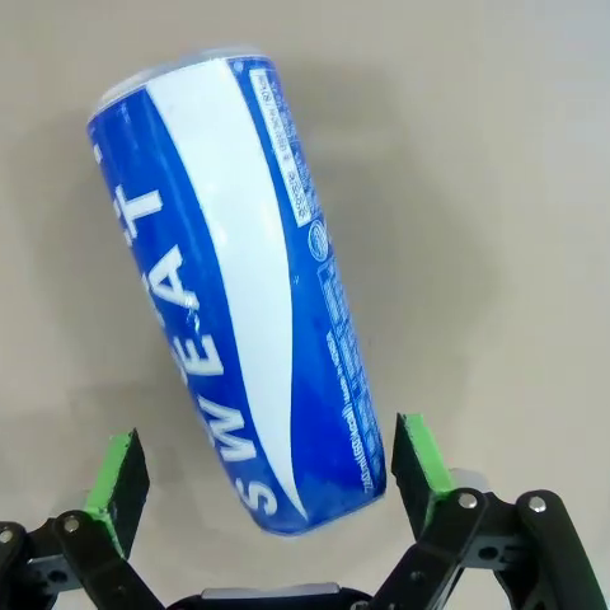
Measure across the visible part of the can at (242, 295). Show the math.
Physical span: about 4.4 cm
Edges: (161, 323), (335, 265)
Apparent span = sqrt((335 - 161)^2 + (323 - 265)^2) = 183 px
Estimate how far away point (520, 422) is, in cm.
17.2
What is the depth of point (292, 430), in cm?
11.1
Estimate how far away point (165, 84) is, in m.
0.086
